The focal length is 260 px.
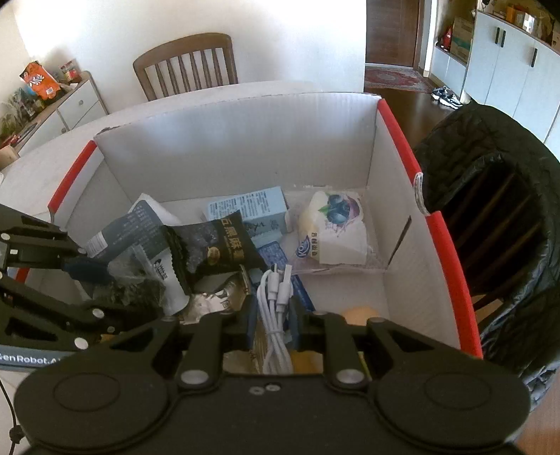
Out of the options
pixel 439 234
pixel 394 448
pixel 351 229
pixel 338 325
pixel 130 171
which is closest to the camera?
pixel 394 448

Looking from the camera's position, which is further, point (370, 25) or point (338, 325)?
point (370, 25)

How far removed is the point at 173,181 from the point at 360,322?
22.5 cm

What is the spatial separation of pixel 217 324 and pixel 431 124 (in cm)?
211.6

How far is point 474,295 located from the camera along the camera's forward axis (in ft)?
1.497

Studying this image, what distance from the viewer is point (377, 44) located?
210.7 cm

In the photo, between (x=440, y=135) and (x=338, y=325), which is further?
(x=440, y=135)

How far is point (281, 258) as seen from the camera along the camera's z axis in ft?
0.693

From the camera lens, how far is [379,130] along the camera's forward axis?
19.5cm

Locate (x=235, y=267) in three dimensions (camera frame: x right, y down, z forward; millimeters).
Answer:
(-32, 28, 184)

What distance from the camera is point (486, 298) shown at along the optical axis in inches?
16.09

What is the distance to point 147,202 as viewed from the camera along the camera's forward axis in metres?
0.207

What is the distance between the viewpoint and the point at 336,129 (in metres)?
0.212

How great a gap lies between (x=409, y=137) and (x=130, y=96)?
169.2cm

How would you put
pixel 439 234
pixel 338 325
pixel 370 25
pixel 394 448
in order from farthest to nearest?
pixel 370 25
pixel 439 234
pixel 338 325
pixel 394 448

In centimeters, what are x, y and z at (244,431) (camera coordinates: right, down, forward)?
(-0.6, 3.8, 3.8)

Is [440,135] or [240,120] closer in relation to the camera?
[240,120]

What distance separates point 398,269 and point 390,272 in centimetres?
1.7

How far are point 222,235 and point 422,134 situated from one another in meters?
1.866

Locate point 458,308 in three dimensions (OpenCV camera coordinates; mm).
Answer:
(78, 34, 91)

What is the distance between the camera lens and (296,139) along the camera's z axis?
8.77 inches

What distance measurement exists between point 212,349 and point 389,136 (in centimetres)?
17.3

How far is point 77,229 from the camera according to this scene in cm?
18.7
